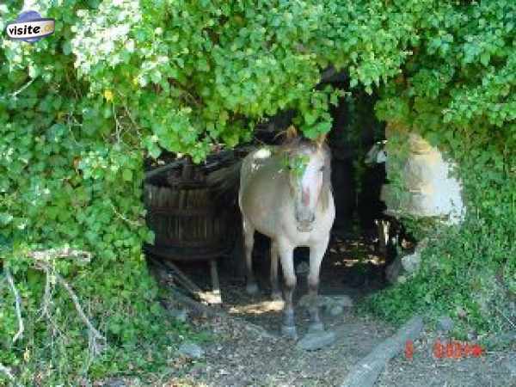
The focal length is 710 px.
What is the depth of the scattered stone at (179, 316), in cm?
700.0
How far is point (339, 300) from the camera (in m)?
7.846
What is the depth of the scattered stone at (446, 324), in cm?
668.4
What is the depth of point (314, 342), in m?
6.668
